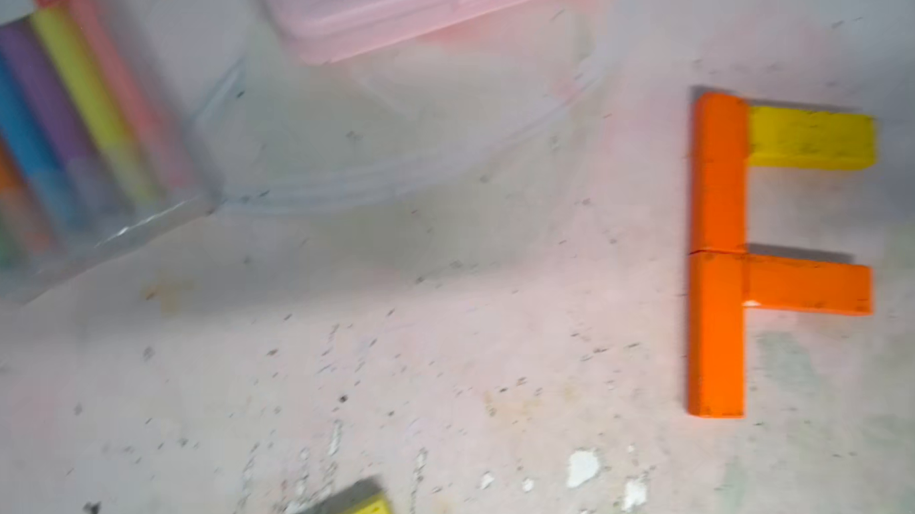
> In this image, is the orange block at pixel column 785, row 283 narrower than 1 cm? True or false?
false
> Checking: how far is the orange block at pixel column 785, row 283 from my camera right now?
The orange block at pixel column 785, row 283 sits about 265 mm away.
